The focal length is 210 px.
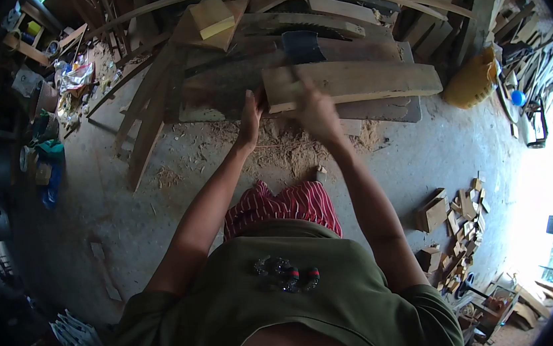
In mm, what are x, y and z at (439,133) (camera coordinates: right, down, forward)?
(1443, -334, 1362)

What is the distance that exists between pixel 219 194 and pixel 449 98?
2.216 meters

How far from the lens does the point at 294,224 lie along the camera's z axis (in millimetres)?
406

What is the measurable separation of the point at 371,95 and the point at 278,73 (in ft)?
0.767

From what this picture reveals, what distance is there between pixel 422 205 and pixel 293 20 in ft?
5.076

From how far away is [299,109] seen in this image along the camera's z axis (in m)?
0.355

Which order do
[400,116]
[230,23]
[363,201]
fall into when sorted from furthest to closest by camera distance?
[400,116]
[230,23]
[363,201]

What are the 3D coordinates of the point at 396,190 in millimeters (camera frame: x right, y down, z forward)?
(906, 141, 1350)

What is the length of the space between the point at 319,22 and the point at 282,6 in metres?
0.243

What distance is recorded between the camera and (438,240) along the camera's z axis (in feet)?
4.535

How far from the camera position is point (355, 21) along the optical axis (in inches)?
19.63

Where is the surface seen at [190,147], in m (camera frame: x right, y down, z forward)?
(-0.587, -0.168, 1.299)

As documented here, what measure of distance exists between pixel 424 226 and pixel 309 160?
1076 millimetres

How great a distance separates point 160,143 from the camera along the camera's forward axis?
128.0cm

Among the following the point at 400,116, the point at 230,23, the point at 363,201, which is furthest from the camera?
the point at 400,116

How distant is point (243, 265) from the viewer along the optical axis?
20.4cm

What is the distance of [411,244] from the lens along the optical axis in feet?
4.531

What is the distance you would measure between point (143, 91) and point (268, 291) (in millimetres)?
1039

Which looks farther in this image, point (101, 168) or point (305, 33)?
point (101, 168)

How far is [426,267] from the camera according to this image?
125.7 cm

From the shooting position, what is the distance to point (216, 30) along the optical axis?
17.41 inches
